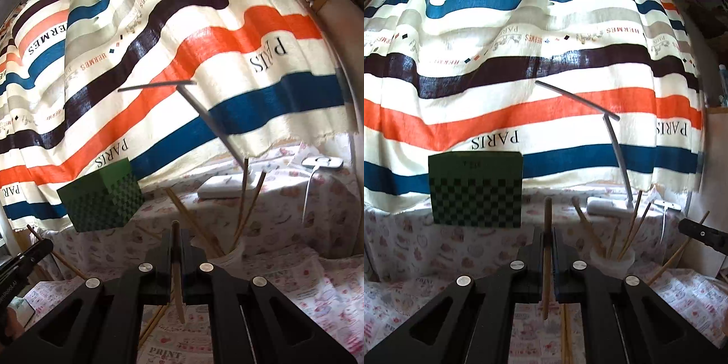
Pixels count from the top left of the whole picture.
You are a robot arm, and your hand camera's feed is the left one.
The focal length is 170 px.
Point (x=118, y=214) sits 0.346 m from the camera.
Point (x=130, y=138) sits 0.456 m from the camera.
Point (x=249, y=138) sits 0.266 m from the camera.
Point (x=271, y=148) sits 0.279 m from the camera.
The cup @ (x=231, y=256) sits 0.234 m from the camera.
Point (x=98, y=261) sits 0.441 m from the camera.
